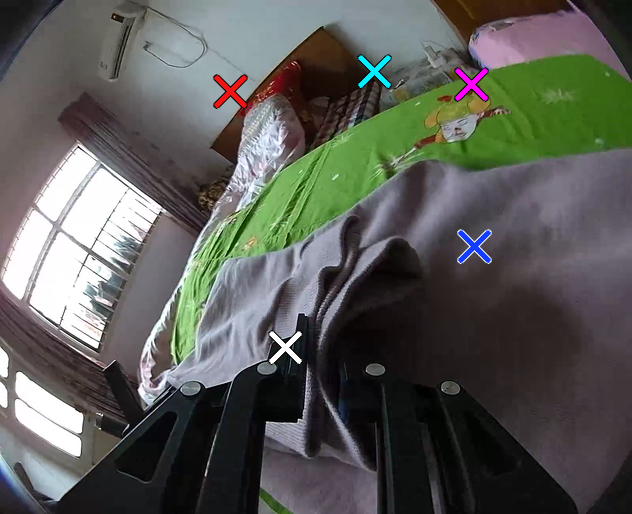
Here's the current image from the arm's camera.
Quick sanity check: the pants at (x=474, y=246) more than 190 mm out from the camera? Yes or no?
No
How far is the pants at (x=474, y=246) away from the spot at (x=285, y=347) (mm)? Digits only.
121
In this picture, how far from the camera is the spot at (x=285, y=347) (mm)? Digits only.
95
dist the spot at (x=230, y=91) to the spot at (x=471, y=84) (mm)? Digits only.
1791
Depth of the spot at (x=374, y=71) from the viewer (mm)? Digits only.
1070
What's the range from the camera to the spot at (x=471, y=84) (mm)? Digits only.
222
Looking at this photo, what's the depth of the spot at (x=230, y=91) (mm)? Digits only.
1404
